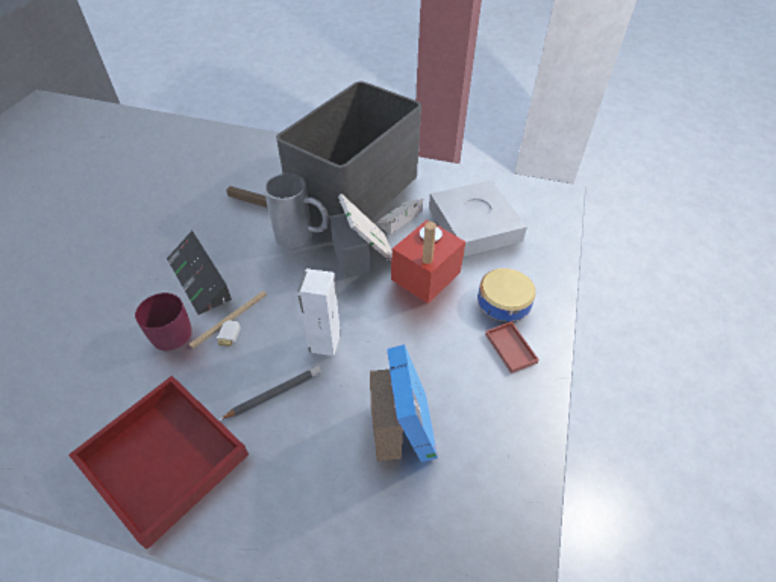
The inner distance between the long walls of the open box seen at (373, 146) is 134 mm.
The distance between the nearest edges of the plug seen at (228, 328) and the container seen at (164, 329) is 43 mm.
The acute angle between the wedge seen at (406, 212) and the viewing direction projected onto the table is 43°.
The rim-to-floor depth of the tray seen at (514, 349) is 8 mm.
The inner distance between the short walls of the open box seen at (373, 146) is 222 mm.
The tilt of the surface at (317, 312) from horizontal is 90°.
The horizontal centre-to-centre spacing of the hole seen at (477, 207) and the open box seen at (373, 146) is 235 mm.
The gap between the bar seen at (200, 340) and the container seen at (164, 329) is 8 mm.
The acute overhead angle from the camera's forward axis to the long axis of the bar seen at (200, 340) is 41°.
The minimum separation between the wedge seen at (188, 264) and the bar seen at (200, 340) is 25 mm.
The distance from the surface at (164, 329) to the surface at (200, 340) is 60 mm.
